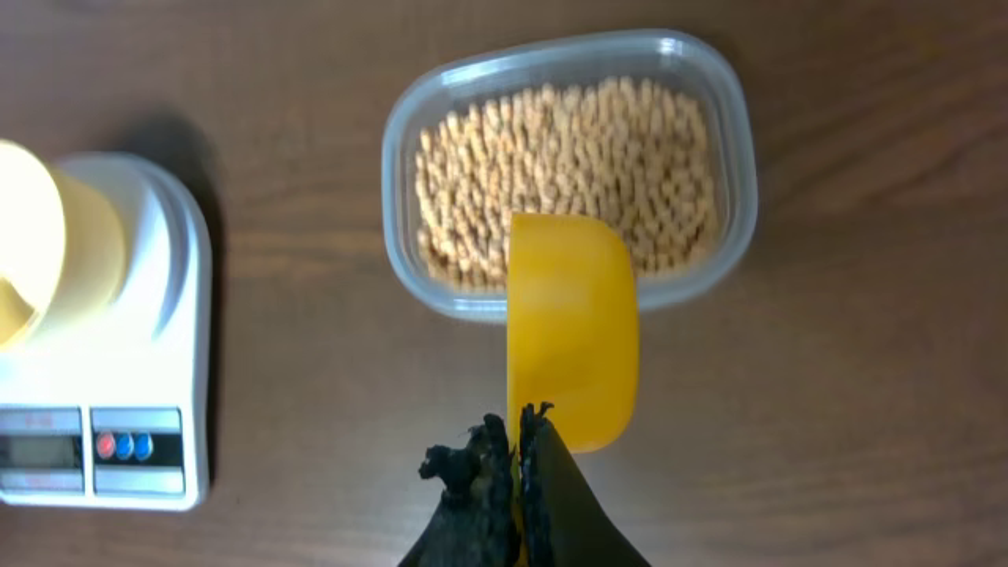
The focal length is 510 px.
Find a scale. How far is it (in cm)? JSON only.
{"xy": [103, 383], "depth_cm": 31.2}
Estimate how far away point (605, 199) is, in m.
0.242
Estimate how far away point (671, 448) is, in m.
0.263
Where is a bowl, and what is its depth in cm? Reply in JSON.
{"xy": [663, 55], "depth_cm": 22.3}
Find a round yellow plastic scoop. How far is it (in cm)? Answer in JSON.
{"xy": [572, 292], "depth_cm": 11.6}
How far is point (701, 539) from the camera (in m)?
0.255
